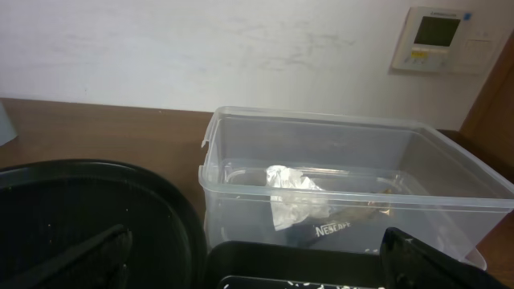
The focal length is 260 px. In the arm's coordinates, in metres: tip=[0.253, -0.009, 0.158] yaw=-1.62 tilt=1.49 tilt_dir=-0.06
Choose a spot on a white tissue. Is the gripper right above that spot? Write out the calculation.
White tissue: at (293, 208)
Spot straight below the gripper: below the image
Offset right in the image ~ 0.043 m
Offset up in the image ~ 0.115 m
Image right, in the arm's axes = (cos(yaw), sin(yaw)) = (cos(-1.62), sin(-1.62)) = (-0.049, -0.999)
Image up, in the arm's axes = (-sin(yaw), cos(yaw)) = (0.999, -0.049)
Move = offset right * image right + offset up * image up = 0.043 * (-0.049, -0.999) + 0.115 * (0.999, -0.049) = (0.113, -0.049) m
Target = tip + move = (0.253, -0.009) + (0.113, -0.049) = (0.366, -0.058) m
Length of the move = sqrt(0.113**2 + (-0.049)**2) = 0.123 m
Lined up (within 0.02 m)? 0.123 >= 0.02, so no
